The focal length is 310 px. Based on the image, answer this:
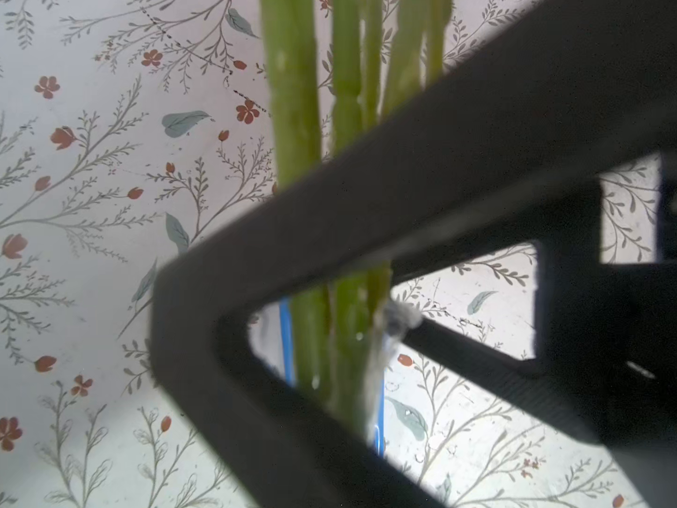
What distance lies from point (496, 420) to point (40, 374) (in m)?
0.27

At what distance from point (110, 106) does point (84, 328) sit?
0.14 meters

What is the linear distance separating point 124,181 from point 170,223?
0.04 metres

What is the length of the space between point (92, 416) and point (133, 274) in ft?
0.26

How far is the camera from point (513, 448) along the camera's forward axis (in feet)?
0.62

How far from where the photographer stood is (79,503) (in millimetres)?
177

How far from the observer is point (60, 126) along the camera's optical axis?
213 mm

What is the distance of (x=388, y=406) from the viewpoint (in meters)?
0.19

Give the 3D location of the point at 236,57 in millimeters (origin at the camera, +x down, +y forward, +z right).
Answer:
(-130, 224, -72)

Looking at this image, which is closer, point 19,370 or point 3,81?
point 19,370

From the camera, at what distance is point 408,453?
188mm

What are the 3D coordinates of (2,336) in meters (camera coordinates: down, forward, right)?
(0.046, 0.191, -0.200)

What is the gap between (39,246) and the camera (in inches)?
7.85

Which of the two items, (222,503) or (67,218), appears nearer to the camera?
(222,503)

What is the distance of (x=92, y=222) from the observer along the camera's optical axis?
203mm

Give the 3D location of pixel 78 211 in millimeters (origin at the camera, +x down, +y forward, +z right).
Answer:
(-25, 204, -165)

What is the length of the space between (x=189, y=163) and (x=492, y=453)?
0.844ft

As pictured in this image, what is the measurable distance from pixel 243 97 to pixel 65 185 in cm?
12.6

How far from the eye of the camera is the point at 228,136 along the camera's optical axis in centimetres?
21.4

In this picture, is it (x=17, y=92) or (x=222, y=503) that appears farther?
(x=17, y=92)

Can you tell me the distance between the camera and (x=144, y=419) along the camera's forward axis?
0.18 m
